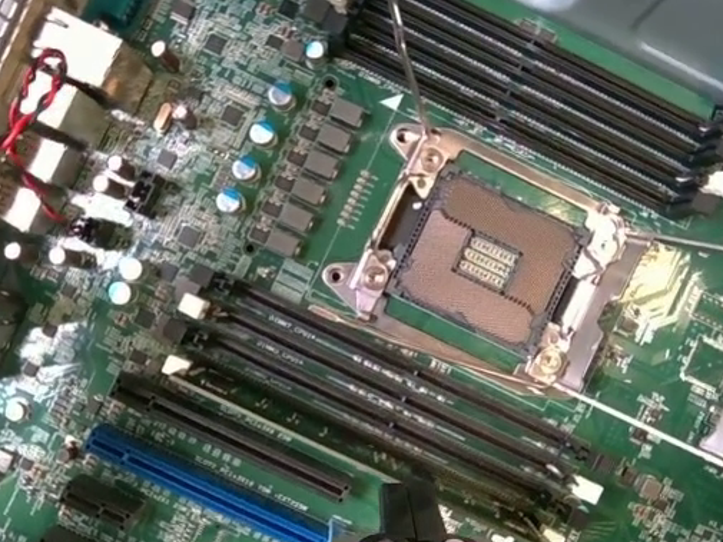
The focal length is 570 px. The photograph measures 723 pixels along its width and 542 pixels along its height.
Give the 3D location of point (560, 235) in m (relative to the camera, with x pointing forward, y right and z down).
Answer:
(0.207, 0.073, -0.013)

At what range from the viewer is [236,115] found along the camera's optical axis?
20.7 centimetres

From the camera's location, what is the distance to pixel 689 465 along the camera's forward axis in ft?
0.68

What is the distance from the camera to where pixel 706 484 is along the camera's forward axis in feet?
0.68

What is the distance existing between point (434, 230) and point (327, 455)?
0.09m

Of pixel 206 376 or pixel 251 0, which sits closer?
pixel 206 376

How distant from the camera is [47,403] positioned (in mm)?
203

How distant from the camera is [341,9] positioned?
0.642 feet

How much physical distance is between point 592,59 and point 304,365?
0.15 meters

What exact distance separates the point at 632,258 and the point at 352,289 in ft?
0.32

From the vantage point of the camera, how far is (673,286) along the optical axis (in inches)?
8.23

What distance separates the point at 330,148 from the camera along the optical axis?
0.665 feet

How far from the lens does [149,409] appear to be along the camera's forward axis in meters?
0.19

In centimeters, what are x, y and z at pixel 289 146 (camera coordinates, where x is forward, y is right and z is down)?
(20.8, -2.6, -4.5)

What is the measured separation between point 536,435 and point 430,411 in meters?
0.04

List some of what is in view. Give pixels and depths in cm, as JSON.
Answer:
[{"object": "empty processor socket", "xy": [487, 263], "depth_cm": 20.8}]

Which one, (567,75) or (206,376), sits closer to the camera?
(206,376)
